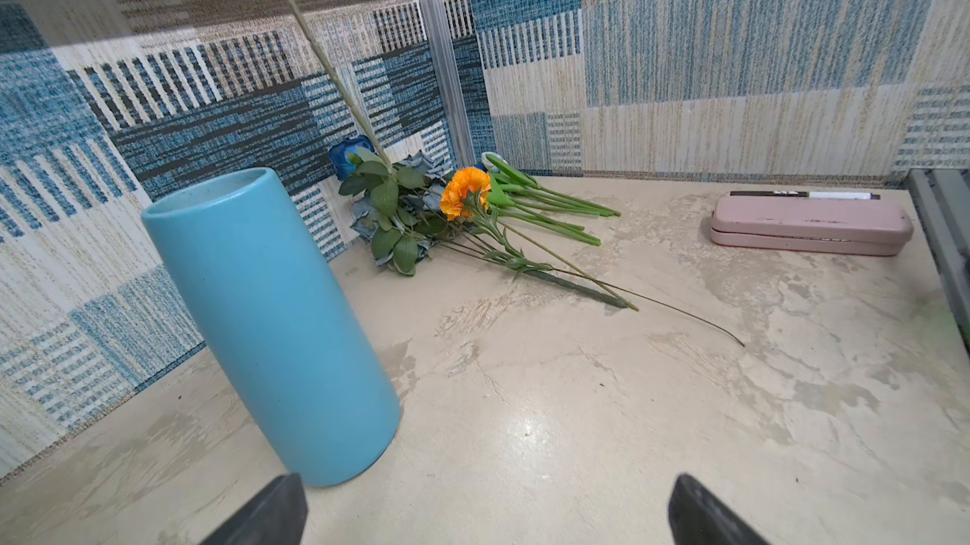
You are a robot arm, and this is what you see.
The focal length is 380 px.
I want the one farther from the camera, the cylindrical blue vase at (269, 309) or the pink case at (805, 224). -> Looks like the pink case.
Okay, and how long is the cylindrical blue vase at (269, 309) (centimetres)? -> It measures roughly 22.4 centimetres.
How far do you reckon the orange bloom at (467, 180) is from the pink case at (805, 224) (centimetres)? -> roughly 37.8 centimetres
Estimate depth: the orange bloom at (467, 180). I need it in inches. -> Roughly 19.3 inches from the viewpoint.
